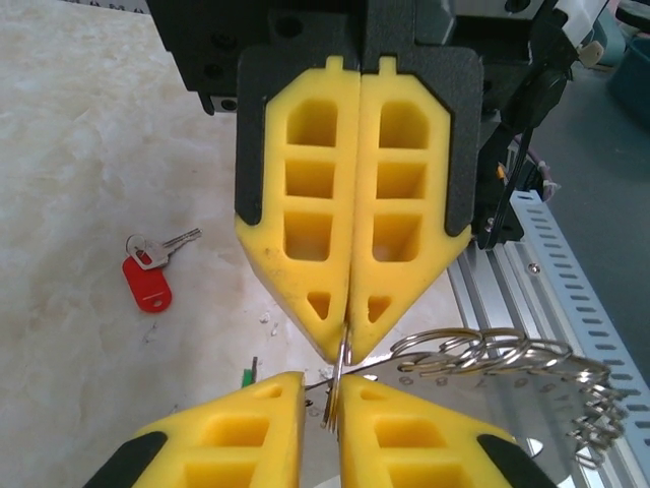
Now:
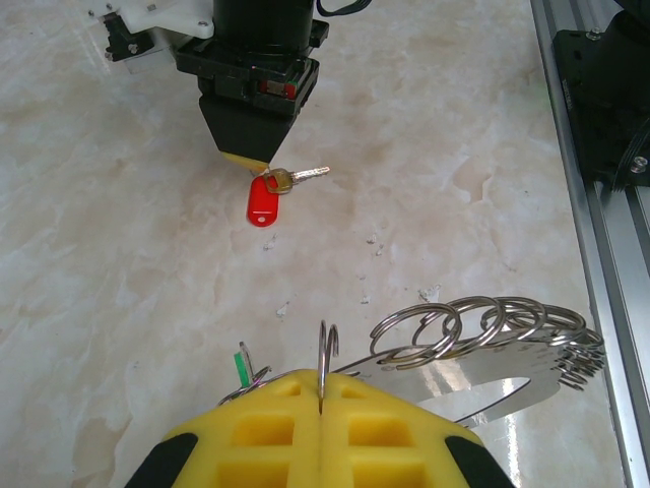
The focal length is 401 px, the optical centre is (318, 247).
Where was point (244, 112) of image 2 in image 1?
moved
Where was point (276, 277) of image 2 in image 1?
[160, 375]
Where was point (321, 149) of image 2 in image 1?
[202, 220]
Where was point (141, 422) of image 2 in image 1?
out of view
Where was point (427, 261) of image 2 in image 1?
hidden
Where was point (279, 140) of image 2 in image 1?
moved
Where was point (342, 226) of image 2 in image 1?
[232, 306]
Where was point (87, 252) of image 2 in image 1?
out of view
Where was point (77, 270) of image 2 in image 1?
out of view
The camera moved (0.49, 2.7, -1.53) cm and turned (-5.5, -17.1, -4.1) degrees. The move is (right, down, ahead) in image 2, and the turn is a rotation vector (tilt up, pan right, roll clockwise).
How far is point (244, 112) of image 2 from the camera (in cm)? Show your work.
Same point in image 1: it moved, so can't triangulate
Estimated depth ≈ 24.1 cm
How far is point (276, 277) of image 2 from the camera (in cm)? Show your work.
Same point in image 1: (160, 375)
Lens distortion: small
Without the rotation = (160, 375) rotated by (5.5, 17.1, 4.1) degrees = (283, 320)
Shift in y = 320 − 277 = 43 px
Pixels from centre = 320 − 247 = 73 px
Depth = (focal length × move down − pixels from centre × move ahead) ÷ shift = (401 × 2.7 − 73 × (-1.53)) ÷ 43 = (1082.7 − (-111.69)) ÷ 43 = 1194.39 ÷ 43 = 27.8 cm
